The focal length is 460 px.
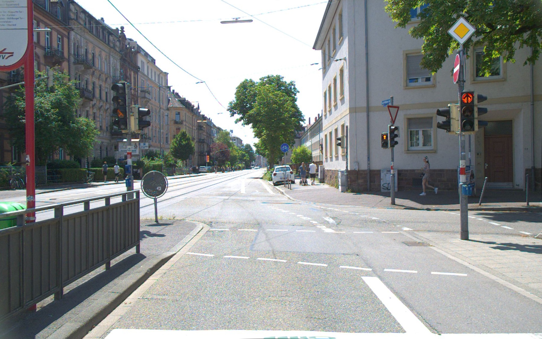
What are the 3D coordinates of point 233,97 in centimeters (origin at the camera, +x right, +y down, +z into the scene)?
(-560, -879, 6103)

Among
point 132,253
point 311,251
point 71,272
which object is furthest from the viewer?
point 311,251

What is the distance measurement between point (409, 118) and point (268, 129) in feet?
99.3

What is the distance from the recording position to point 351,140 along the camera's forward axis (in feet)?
76.4

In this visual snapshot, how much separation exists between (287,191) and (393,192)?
10.2m

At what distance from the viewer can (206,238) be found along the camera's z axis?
984 centimetres

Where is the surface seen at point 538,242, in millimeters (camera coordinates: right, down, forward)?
(5218, 1433, 9033)

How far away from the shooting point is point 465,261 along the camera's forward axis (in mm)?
7614

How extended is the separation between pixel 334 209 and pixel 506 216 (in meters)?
5.54

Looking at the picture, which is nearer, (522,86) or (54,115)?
(522,86)

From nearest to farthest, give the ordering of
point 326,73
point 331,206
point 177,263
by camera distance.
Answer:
point 177,263 < point 331,206 < point 326,73

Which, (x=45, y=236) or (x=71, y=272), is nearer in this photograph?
(x=45, y=236)

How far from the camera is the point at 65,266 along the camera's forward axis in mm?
4855

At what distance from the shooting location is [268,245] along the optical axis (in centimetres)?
895

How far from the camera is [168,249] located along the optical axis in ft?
27.1

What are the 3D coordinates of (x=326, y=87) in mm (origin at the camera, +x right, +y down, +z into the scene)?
(3663, -5439, 32867)

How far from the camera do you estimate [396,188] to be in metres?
22.2

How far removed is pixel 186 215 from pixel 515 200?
12.2 metres

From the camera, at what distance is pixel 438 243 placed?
933cm

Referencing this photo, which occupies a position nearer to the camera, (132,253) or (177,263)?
(177,263)

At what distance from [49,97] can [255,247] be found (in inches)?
1296

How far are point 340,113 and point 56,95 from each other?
78.2 ft

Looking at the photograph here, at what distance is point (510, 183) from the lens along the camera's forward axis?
2115cm
